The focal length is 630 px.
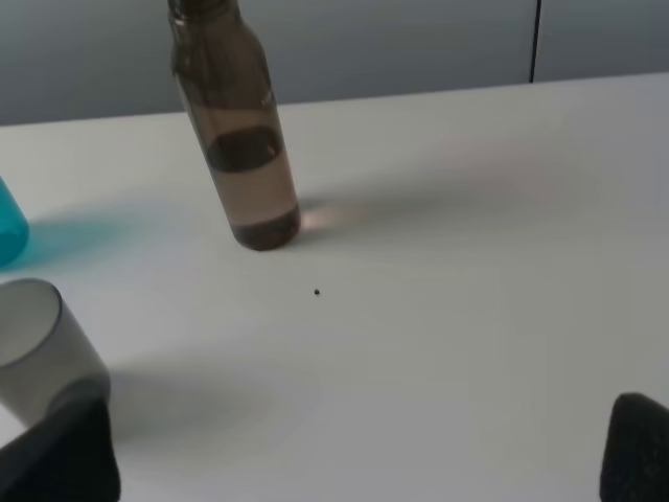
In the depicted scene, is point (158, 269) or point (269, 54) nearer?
point (158, 269)

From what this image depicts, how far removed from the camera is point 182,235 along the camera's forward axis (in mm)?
576

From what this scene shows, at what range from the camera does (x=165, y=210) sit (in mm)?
601

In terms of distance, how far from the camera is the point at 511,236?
1.730 ft

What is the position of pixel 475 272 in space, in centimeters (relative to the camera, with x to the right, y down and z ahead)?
(10.9, 1.6, 50.3)

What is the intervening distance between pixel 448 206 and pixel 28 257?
38.0 centimetres

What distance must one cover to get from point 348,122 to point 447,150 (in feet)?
0.367

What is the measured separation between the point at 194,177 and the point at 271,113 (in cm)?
18.6

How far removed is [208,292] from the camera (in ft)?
1.712

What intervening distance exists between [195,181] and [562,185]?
0.342 metres

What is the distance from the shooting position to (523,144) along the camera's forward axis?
60.7 cm

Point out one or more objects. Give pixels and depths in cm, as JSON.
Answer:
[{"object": "grey cup", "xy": [41, 350], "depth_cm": 37.8}]

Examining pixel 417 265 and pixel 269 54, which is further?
pixel 269 54

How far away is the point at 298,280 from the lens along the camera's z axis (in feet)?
1.697

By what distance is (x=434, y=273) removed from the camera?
0.506 m

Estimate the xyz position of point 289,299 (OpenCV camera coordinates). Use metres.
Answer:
(-0.038, 0.038, 0.503)

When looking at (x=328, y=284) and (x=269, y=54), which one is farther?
(x=269, y=54)

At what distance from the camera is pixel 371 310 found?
0.486 metres
